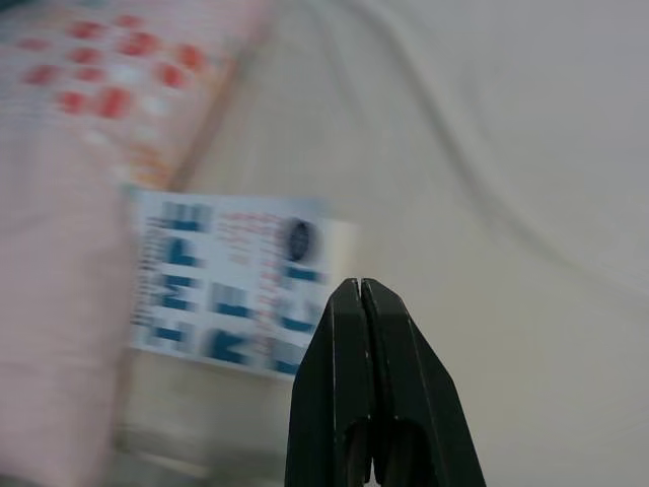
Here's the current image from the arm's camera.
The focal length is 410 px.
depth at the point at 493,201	37.6 cm.
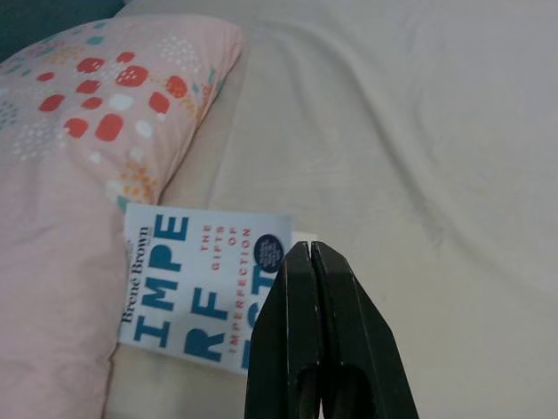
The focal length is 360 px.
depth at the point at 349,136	47.0 cm.
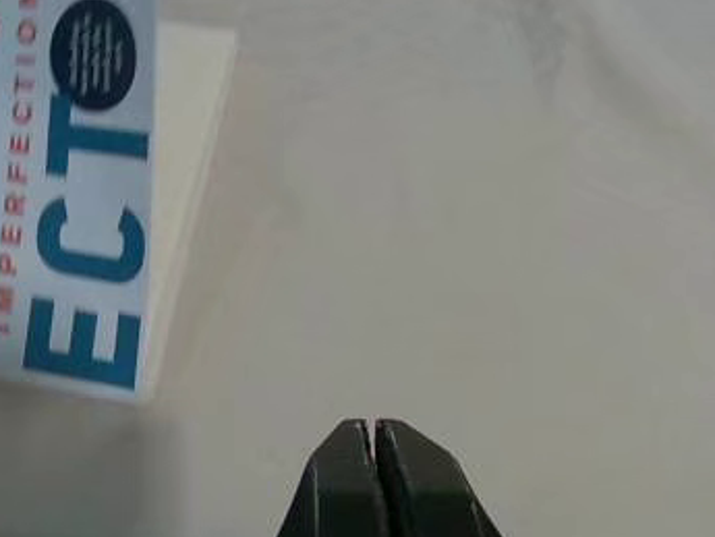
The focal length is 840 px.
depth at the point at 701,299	31.1 cm.
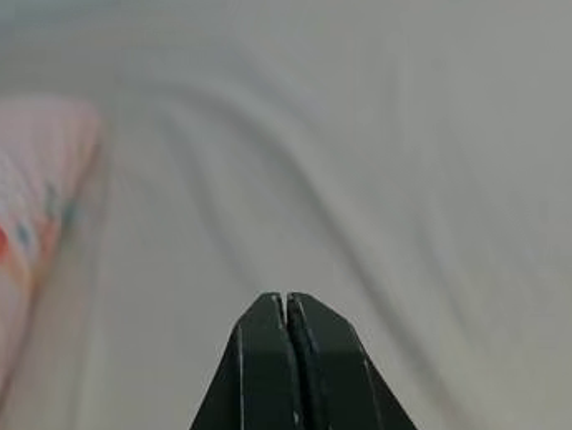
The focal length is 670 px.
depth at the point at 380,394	8.0 cm.
